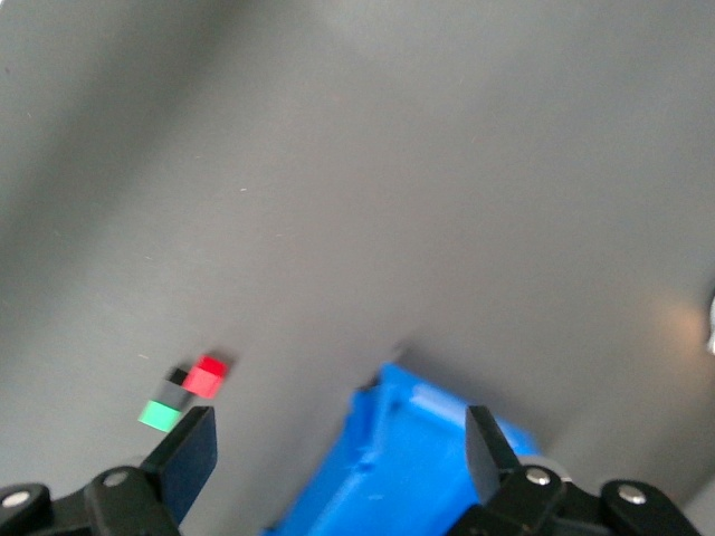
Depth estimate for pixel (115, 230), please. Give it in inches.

20.5

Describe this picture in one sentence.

Two black gripper fingers reach in over a plain grey surface with a few small coloured blocks on the left and a blurry blue plastic-looking object at the bottom.

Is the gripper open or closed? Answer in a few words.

It is open.

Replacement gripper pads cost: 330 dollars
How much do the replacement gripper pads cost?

The replacement gripper pads cost 330 dollars.

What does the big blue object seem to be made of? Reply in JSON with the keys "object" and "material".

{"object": "big blue object", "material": "plastic"}

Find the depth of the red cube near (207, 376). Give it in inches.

22.1

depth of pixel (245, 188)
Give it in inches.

20.7

